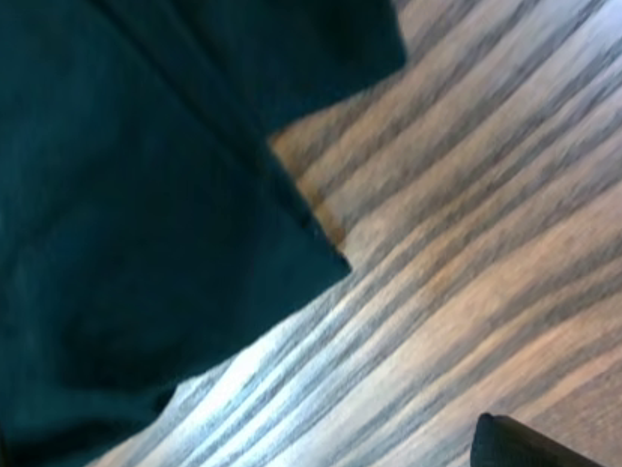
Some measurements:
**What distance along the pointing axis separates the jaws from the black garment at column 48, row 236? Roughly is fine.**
Looks like 3 centimetres.

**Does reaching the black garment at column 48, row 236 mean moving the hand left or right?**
My answer: left.

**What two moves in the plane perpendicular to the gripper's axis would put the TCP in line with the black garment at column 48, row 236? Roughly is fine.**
You'd move 4 centimetres to the left and 3 centimetres up.

